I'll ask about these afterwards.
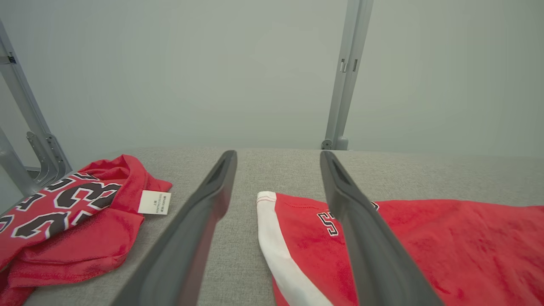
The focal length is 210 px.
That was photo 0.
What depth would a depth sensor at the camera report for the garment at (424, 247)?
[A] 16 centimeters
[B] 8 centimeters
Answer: [A]
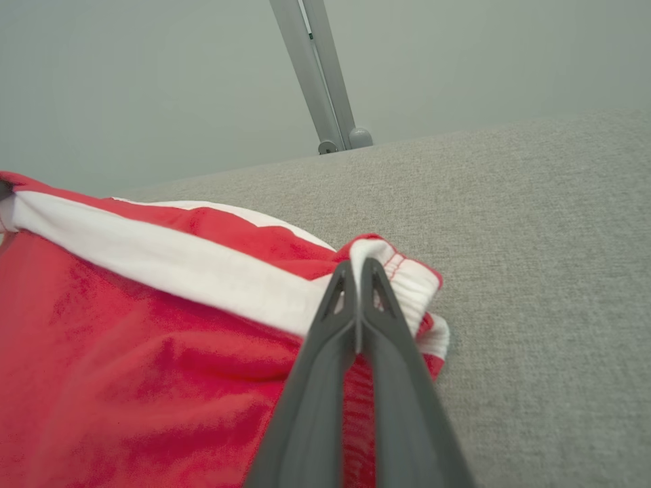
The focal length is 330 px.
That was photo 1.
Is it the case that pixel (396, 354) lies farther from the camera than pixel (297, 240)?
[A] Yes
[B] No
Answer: [B]
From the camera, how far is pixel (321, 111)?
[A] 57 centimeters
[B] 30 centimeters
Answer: [A]
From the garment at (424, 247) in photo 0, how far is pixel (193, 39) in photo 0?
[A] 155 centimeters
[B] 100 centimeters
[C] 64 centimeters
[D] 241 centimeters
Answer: [C]
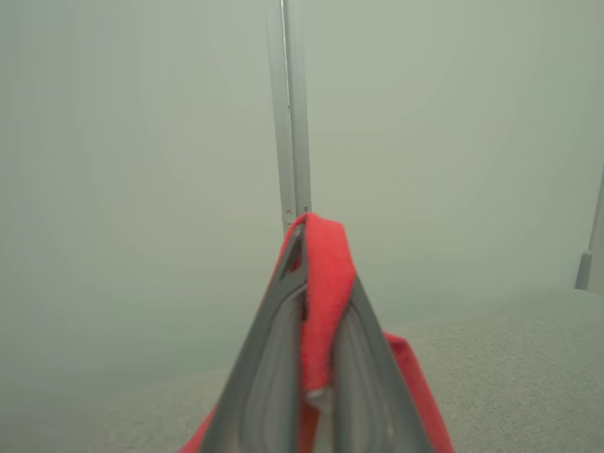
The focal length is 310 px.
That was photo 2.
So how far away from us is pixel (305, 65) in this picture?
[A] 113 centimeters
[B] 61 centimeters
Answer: [B]
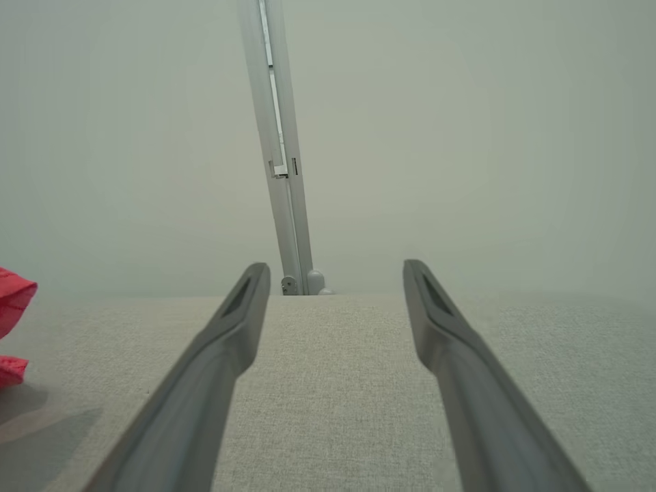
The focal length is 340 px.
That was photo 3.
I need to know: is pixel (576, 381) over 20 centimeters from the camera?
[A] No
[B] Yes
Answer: [B]
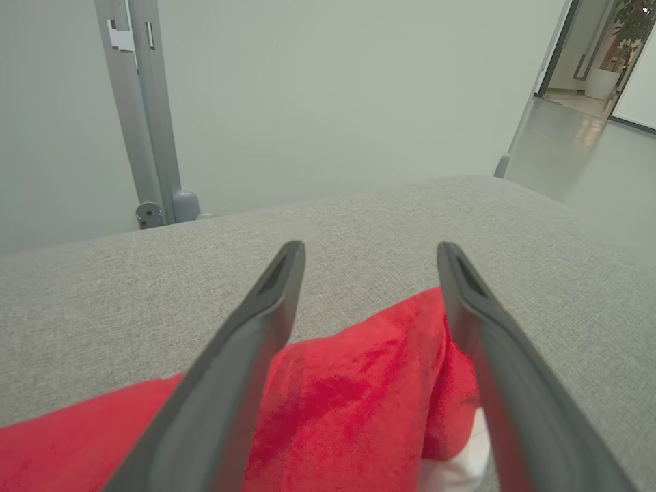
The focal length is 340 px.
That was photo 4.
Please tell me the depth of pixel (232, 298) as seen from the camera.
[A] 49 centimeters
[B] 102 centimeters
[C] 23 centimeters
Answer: [C]
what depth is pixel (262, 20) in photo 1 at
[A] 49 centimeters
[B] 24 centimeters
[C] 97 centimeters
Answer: [A]
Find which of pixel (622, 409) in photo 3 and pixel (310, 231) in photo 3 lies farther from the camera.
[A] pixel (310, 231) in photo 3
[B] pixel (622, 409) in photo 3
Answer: [A]
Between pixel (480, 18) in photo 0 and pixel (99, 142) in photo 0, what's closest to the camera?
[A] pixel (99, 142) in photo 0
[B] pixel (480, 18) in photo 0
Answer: [B]
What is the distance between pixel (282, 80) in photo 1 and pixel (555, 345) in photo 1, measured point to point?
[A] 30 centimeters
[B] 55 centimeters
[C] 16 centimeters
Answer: [B]
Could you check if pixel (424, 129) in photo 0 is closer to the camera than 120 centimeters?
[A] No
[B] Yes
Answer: [B]
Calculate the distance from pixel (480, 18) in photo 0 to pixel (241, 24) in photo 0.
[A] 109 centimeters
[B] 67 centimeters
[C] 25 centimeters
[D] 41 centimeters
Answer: [B]
